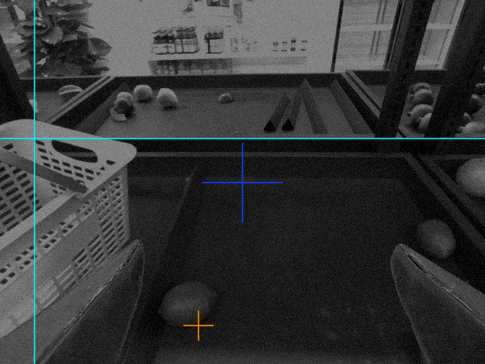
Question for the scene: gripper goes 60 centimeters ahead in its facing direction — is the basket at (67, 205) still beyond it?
no

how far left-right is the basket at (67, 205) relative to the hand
Just about 22.6 centimeters to the left.

